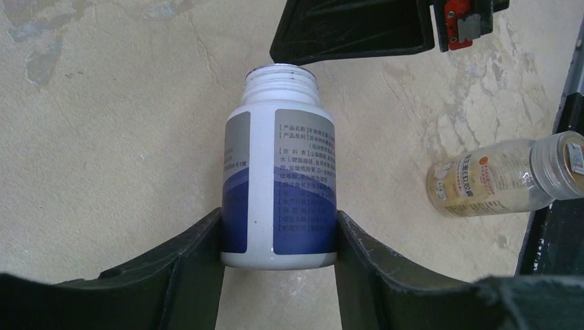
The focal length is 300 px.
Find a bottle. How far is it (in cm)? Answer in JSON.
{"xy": [278, 213], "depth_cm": 10.9}
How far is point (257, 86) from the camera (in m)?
0.126
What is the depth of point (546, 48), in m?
0.370
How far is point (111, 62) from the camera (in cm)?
18.3
